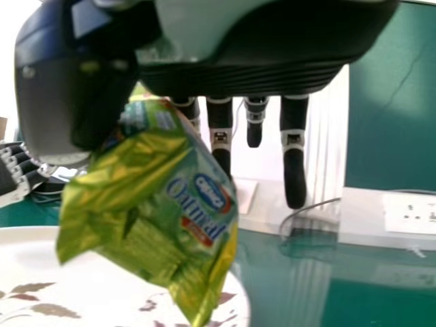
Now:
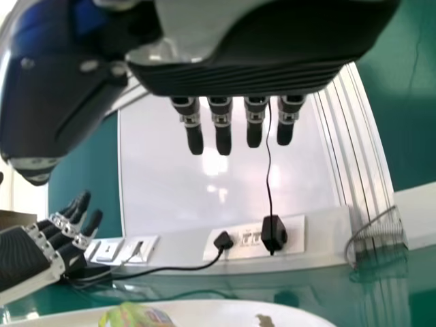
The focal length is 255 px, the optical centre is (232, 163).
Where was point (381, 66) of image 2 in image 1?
[372, 69]
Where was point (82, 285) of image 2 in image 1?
[42, 200]
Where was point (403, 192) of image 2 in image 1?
[352, 189]
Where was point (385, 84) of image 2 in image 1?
[369, 87]
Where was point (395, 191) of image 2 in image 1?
[345, 185]
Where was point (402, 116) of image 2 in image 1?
[375, 122]
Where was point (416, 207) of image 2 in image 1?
[358, 206]
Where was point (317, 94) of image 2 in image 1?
hidden
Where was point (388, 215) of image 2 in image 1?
[332, 204]
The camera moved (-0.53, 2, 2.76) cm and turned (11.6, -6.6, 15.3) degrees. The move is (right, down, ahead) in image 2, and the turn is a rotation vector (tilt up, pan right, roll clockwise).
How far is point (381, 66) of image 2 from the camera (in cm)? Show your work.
Match in image 1: (372, 69)
Lens distortion: too large to triangulate
Depth by eye ≈ 48.5 cm
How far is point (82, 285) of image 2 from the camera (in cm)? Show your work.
Match in image 1: (42, 200)
Lens distortion: too large to triangulate
Depth by eye ≈ 47.2 cm
